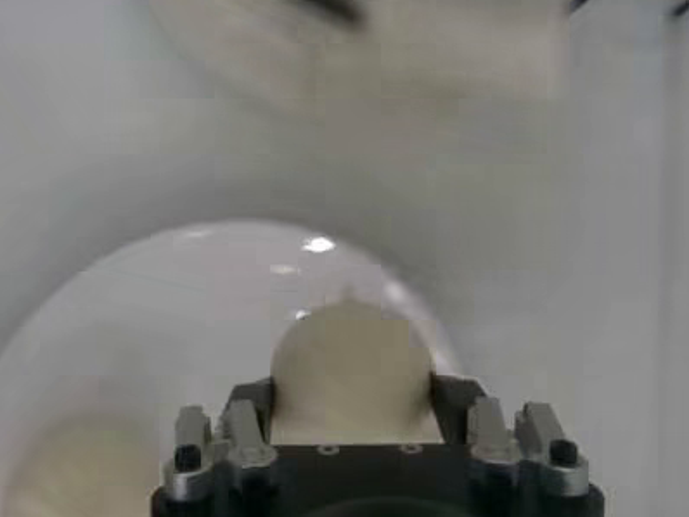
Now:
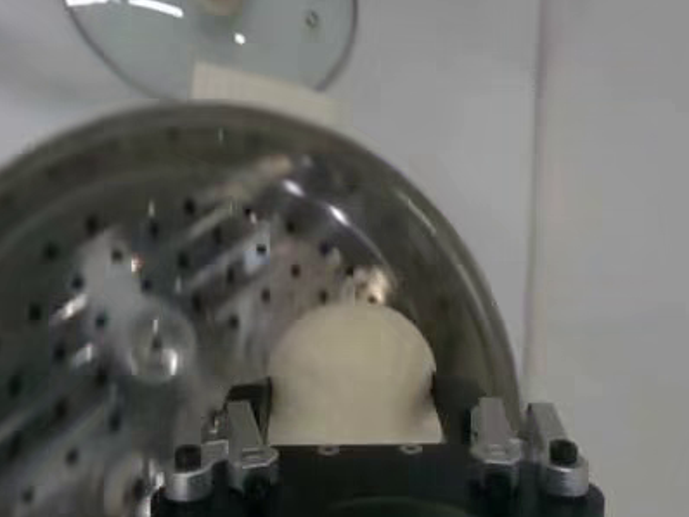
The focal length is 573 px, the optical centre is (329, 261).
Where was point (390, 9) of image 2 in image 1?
out of view
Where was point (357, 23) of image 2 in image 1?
out of view
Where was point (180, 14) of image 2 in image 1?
out of view
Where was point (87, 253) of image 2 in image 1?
out of view
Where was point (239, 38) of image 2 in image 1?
out of view
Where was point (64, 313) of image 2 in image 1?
out of view
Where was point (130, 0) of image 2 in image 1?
out of view
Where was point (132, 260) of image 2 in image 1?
out of view
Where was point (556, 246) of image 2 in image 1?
out of view
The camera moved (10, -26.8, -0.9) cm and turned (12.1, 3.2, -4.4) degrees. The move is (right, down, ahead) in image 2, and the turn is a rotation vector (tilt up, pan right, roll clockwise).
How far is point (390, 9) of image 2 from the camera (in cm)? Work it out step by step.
Same point in image 1: out of view, so can't triangulate
Estimated depth: about 60.8 cm
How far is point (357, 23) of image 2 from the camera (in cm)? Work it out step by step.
Same point in image 1: out of view, so can't triangulate
Estimated depth: about 58.7 cm
